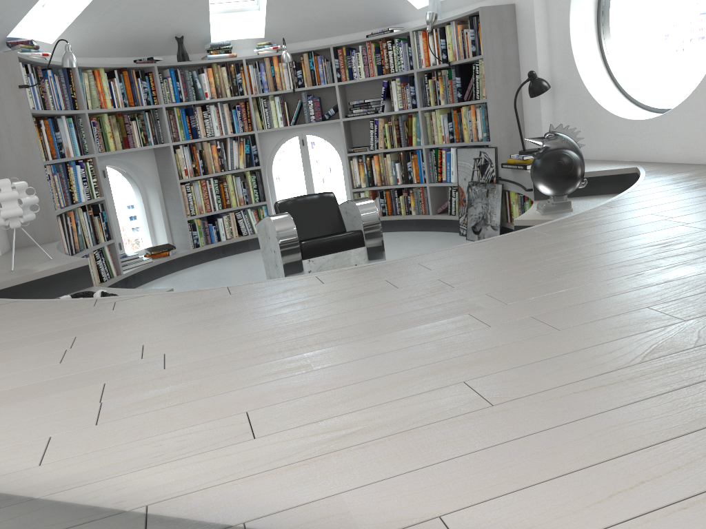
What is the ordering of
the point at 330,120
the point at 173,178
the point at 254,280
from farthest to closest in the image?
1. the point at 330,120
2. the point at 173,178
3. the point at 254,280

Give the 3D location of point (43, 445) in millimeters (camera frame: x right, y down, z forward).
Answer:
(-677, 438, 1338)

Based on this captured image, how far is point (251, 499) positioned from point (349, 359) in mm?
578

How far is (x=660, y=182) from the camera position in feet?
11.5

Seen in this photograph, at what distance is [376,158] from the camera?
21.6ft

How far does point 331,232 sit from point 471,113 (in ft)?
6.16

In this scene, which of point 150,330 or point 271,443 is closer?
point 271,443

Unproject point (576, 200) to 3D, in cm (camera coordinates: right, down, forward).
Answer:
(155, -31, 422)

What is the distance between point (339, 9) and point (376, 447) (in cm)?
591

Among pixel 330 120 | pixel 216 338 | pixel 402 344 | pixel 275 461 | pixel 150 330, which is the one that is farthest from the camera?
pixel 330 120

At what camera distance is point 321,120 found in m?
6.64

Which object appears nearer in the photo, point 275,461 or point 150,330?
point 275,461

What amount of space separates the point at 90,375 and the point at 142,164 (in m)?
4.92

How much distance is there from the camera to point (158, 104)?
6062mm

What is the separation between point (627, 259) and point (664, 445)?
1193 mm

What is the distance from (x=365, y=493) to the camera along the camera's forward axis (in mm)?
1013

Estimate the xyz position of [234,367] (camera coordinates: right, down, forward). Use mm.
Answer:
(-316, 324, 1631)

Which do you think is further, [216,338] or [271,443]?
[216,338]

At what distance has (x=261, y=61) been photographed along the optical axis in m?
6.76

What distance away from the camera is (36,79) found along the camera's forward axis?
472 cm

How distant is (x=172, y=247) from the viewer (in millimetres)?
6184

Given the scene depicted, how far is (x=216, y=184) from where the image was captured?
6.50m

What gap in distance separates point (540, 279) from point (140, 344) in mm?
1308
